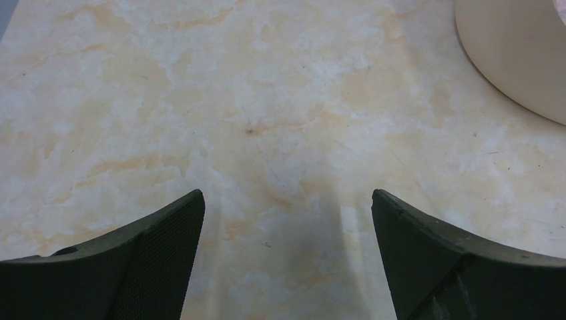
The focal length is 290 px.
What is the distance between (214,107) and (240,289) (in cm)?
13.3

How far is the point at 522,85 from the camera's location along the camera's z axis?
0.200 metres

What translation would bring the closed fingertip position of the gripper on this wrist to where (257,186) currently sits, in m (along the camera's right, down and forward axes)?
(-0.020, -0.002, 0.046)

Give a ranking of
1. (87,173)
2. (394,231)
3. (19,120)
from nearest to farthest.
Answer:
(394,231)
(87,173)
(19,120)

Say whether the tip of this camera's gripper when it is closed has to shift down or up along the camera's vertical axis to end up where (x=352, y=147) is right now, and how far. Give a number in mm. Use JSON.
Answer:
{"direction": "up", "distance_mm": 28}

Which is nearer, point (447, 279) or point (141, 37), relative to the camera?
point (447, 279)

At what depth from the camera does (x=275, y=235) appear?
0.181 meters

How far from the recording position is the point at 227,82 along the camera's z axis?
0.770 feet

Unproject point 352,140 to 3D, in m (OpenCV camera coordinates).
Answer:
(0.045, -0.014, 0.205)

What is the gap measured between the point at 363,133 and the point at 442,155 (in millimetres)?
55

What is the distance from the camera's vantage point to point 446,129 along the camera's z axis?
203mm

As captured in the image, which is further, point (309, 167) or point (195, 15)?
point (195, 15)

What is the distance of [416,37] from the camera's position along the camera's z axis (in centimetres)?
24.0

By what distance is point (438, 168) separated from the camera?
19.2cm

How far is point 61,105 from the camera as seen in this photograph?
23.7cm

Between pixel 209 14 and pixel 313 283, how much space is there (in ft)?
0.819

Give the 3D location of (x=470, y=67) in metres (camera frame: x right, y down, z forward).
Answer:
(0.144, -0.073, 0.224)

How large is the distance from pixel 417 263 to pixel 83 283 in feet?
0.311

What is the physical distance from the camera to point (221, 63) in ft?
0.799

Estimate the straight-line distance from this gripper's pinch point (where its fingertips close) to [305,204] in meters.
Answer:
0.041

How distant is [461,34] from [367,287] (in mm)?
209

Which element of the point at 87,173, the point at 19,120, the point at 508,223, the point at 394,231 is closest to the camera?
the point at 394,231

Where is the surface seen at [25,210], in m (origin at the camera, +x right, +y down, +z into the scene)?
(-0.184, 0.035, 0.200)

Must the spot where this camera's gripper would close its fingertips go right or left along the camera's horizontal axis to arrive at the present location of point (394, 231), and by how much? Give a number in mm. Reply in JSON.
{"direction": "right", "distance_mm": 43}

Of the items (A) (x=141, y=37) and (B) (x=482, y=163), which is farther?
(A) (x=141, y=37)

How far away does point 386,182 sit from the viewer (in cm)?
19.0

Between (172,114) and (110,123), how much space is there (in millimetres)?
50
